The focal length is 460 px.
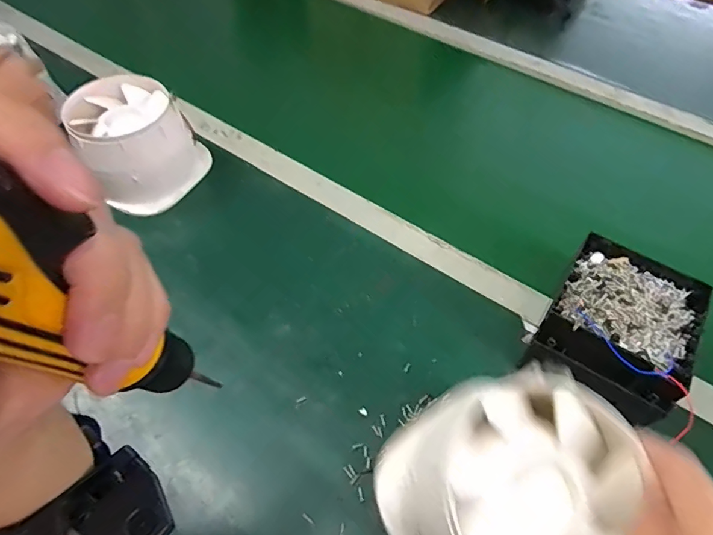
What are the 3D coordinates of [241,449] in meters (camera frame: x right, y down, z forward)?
(-0.099, 0.157, 0.399)

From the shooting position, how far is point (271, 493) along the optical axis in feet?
1.248

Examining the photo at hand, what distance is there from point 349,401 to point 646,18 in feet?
2.882

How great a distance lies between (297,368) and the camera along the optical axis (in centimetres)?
43.9

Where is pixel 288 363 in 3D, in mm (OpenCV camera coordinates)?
(-65, 92, 443)

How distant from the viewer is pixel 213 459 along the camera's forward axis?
0.395 m

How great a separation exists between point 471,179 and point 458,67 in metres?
0.246

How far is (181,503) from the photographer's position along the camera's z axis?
0.373m

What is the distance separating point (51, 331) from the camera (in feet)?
0.413

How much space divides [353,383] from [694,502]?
0.915ft

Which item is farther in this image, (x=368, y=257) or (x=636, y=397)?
(x=368, y=257)

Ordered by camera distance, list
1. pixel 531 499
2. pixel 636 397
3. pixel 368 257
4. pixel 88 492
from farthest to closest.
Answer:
pixel 368 257, pixel 636 397, pixel 531 499, pixel 88 492

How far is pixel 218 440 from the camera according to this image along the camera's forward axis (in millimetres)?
404

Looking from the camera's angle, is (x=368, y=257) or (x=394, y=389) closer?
(x=394, y=389)

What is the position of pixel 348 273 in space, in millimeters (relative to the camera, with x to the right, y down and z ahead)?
(-8, 6, 504)

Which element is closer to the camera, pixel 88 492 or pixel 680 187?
pixel 88 492

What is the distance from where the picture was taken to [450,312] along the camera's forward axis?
18.23 inches

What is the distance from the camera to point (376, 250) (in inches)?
20.39

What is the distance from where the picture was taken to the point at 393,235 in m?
0.535

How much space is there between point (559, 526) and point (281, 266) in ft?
1.208

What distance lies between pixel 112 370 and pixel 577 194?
1.031 m

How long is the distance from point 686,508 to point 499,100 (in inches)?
33.98

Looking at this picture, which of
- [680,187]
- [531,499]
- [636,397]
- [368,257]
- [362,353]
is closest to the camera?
[531,499]
